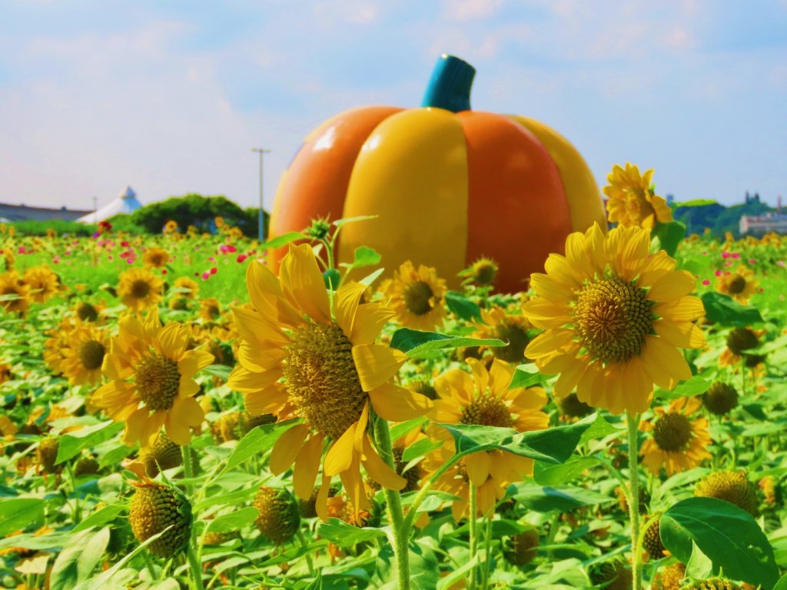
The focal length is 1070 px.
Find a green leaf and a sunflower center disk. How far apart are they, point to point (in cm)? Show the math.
Green leaf: at (518, 440), depth ≈ 78.4 cm
Sunflower center disk: at (323, 379), depth ≈ 80.5 cm
Difference in the image plane ≈ 15.0 cm
Depth difference = 80.5 − 78.4 = 2.1 cm
Straight-line distance = √(difference in the image plane² + depth difference²) = √(15.0² + 2.1²) = 15.1 cm
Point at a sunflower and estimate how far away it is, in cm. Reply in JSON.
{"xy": [319, 376], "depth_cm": 80.6}
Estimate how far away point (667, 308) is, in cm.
90.6
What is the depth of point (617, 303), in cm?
90.8
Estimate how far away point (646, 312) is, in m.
0.917
